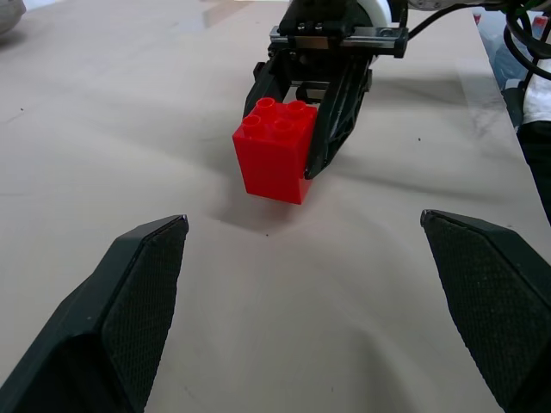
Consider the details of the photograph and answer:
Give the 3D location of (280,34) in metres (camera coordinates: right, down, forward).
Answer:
(0.002, -0.093, 0.180)

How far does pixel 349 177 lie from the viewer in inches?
8.04

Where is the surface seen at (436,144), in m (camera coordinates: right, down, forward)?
(0.110, -0.044, 0.231)

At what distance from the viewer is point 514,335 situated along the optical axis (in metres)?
0.064

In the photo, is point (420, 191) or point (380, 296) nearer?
point (380, 296)

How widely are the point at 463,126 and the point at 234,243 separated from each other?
0.196 metres

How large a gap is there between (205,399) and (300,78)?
0.167 m

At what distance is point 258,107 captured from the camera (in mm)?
155

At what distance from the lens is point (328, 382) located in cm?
11.9

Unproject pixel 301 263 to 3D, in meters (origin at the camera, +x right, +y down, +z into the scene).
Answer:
(0.012, 0.026, 0.159)

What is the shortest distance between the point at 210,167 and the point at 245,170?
0.212 feet

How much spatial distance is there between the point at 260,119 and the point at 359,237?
0.249ft

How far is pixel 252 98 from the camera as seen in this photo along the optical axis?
0.181 m

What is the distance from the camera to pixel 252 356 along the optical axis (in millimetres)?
126

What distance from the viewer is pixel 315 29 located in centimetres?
17.0

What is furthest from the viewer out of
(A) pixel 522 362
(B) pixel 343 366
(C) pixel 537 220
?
(C) pixel 537 220

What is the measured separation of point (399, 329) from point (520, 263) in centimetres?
7.5

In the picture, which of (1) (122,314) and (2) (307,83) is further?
(2) (307,83)

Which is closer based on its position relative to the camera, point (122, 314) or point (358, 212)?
point (122, 314)

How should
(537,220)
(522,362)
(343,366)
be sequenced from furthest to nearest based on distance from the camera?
(537,220) → (343,366) → (522,362)

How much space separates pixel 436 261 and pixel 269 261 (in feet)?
0.267

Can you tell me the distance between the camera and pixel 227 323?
135 millimetres

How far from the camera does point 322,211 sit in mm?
185
